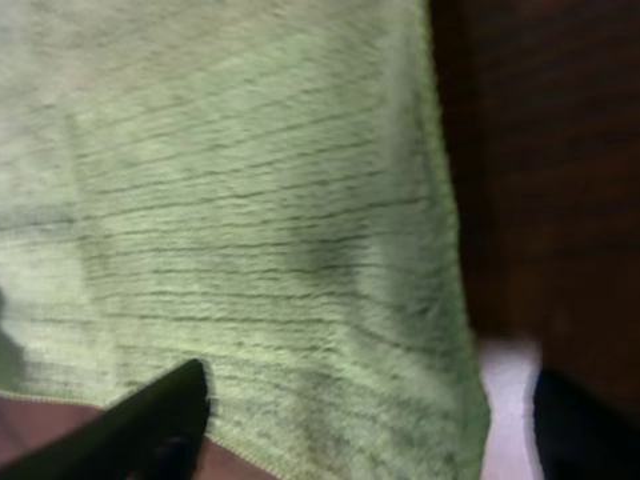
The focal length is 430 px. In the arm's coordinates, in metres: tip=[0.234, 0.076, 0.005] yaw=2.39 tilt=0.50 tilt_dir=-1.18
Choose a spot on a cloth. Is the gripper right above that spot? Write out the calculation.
Cloth: pixel (202, 212)
Where the gripper would land: (393, 367)
Offset right in the image ≈ -0.068 m
Offset up in the image ≈ 0.033 m
Image right, in the arm's axes = (cos(yaw), sin(yaw)) = (cos(2.39), sin(2.39)) = (-0.731, 0.683)
Image up, in the arm's axes = (-sin(yaw), cos(yaw)) = (-0.683, -0.731)
Move = offset right * image right + offset up * image up = -0.068 * (-0.731, 0.683) + 0.033 * (-0.683, -0.731) = (0.027, -0.071) m
Target = tip + move = (0.234, 0.076) + (0.027, -0.071) = (0.261, 0.005) m
Distance to move = sqrt(0.027^2 + (-0.071)^2) = 0.076 m
Lined up (within 0.02 m)? 0.076 >= 0.02, so no
